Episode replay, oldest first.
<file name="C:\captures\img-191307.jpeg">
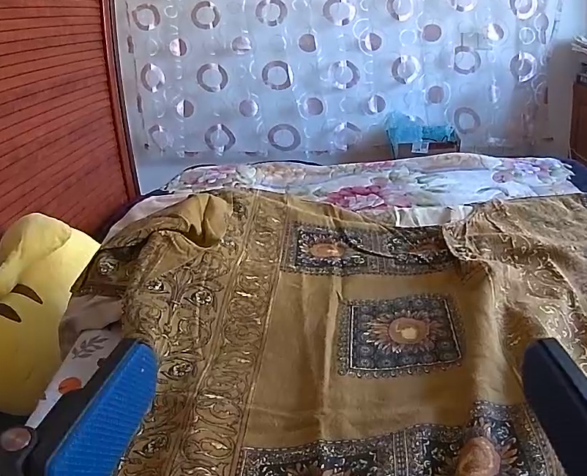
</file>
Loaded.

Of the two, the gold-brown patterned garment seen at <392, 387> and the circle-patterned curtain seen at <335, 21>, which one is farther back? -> the circle-patterned curtain
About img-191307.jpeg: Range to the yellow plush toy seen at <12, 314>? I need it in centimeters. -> approximately 53 centimetres
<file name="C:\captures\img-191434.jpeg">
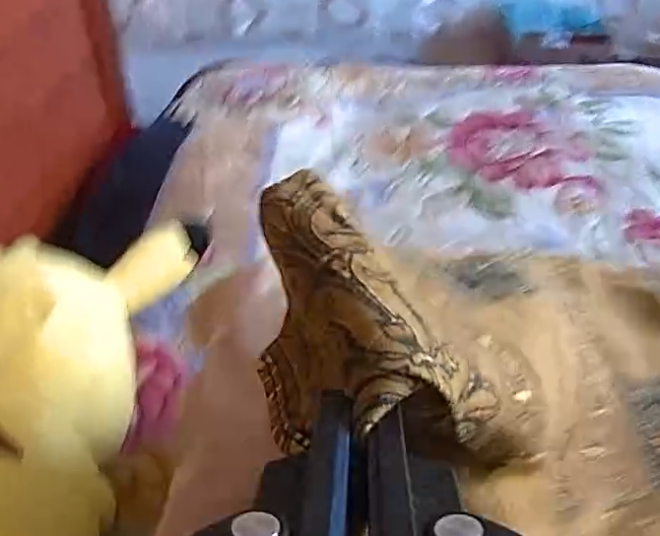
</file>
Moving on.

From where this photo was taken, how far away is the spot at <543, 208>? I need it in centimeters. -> approximately 81 centimetres
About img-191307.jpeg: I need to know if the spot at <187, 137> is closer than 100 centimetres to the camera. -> no
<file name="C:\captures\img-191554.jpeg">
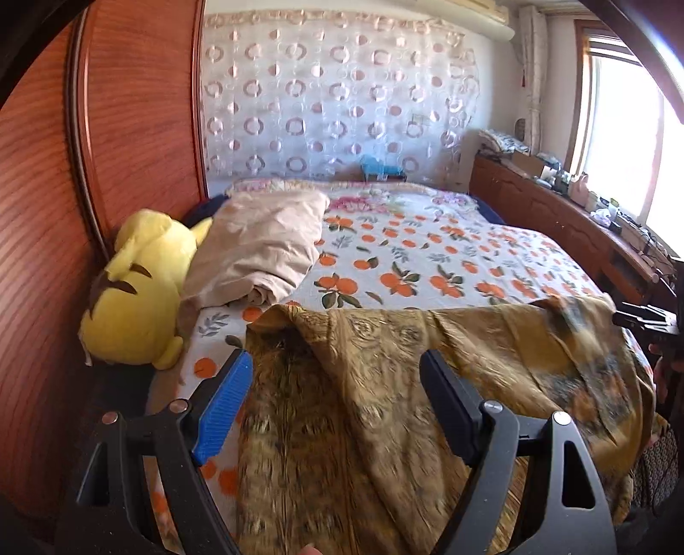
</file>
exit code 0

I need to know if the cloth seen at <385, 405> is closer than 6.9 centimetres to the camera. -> no
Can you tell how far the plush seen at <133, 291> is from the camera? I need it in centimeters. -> approximately 36 centimetres
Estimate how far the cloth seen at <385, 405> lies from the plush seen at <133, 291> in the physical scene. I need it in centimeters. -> approximately 44 centimetres
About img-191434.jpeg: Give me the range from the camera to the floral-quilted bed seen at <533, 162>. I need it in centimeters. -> approximately 92 centimetres
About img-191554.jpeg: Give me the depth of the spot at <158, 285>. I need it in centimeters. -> approximately 42 centimetres
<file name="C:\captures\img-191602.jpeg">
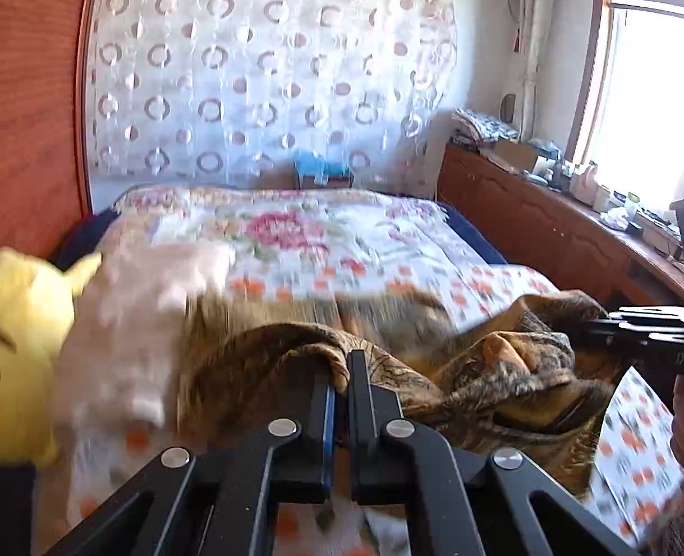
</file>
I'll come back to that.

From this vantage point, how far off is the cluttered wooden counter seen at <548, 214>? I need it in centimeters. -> approximately 144 centimetres
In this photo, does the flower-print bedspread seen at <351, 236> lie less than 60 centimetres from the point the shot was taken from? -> no
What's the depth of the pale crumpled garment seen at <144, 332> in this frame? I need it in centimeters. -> approximately 24 centimetres
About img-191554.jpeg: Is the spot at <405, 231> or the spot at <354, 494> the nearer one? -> the spot at <354, 494>
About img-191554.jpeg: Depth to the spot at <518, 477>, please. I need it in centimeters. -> approximately 12 centimetres
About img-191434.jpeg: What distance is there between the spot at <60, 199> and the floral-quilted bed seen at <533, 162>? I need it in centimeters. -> approximately 73 centimetres
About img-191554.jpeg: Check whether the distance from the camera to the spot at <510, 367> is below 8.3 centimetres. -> no
